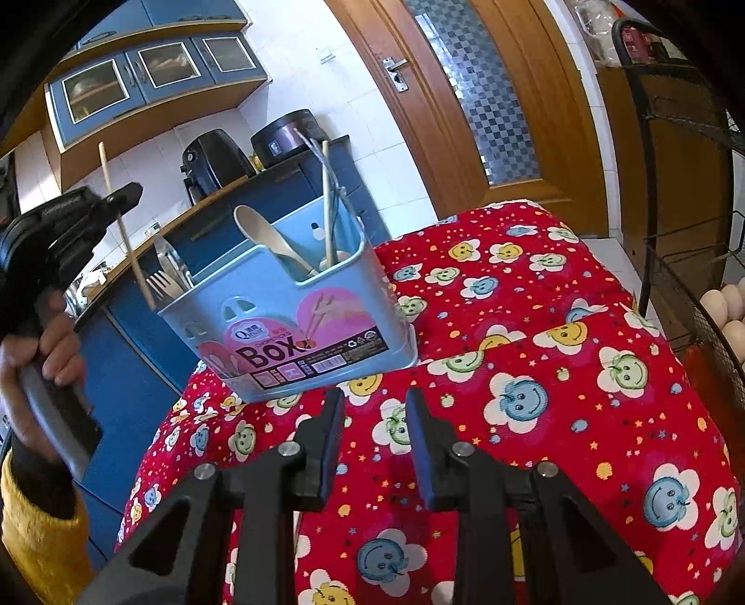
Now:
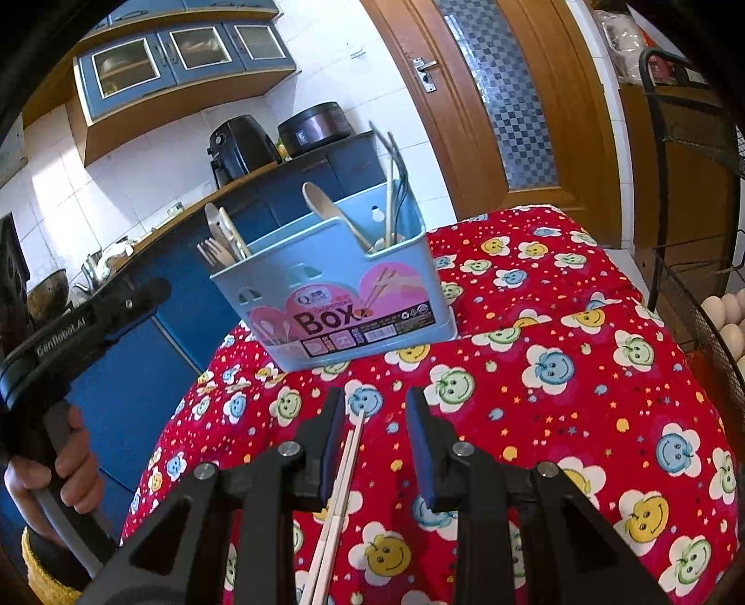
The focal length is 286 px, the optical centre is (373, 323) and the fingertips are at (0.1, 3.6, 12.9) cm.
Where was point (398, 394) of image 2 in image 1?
[349, 430]
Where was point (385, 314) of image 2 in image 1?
[330, 344]
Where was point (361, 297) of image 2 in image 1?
[301, 327]
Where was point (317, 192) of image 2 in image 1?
[252, 215]
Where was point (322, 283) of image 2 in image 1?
[256, 317]
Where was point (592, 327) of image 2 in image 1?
[572, 346]
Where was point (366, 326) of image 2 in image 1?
[312, 358]
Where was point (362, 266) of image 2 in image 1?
[296, 295]
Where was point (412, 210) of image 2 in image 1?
[353, 224]
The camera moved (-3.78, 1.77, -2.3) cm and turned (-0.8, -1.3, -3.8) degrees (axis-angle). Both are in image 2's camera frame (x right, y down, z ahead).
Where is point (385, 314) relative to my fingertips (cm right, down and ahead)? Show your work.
In image 1: (330, 344)
Lens distortion: small
Without the rotation = (330, 344) rotated by (0.8, 1.3, 3.8) degrees = (335, 337)
Disparity in x = 335 − 385 = -50 px
Pixels from centre = 335 − 373 = -38 px
Depth = (focal length × move right − pixels from centre × move ahead) ÷ disparity = (286 × (-3.78) − (-38) × (-2.3)) ÷ (-50) = (-1081.08 − 87.4) ÷ (-50) = -1168.48 ÷ (-50) = 23.4 cm
Right of the camera = (x − centre x) × depth ÷ focal length = (385 − 373) × 23.4 ÷ 286 = 1.0 cm
Down from the camera = (y − centre y) × depth ÷ focal length = (314 − 323) × 23.4 ÷ 286 = -0.7 cm
Offset = (right, down, depth) − fingertips = (1.0, -0.7, 23.4) − (0.1, 3.6, 12.9) = (0.9, -4.3, 10.5) cm
Between the fingers? no
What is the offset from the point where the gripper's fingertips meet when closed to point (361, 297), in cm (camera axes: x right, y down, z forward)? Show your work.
In image 1: (301, 327)
Lens distortion: small
Without the rotation = (301, 327) rotated by (0.8, 1.3, 3.8) degrees = (308, 318)
Disparity in x = 308 − 361 = -53 px
Pixels from centre = 308 − 373 = -65 px
Depth = (focal length × move right − pixels from centre × move ahead) ÷ disparity = (286 × (-3.78) − (-65) × (-2.3)) ÷ (-53) = (-1081.08 − 149.5) ÷ (-53) = -1230.58 ÷ (-53) = 23.2 cm
Right of the camera = (x − centre x) × depth ÷ focal length = (361 − 373) × 23.2 ÷ 286 = -1.0 cm
Down from the camera = (y − centre y) × depth ÷ focal length = (297 − 323) × 23.2 ÷ 286 = -2.1 cm
Offset = (right, down, depth) − fingertips = (-1.0, -2.1, 23.2) − (0.1, 3.6, 12.9) = (-1.1, -5.7, 10.3) cm
Between the fingers? no
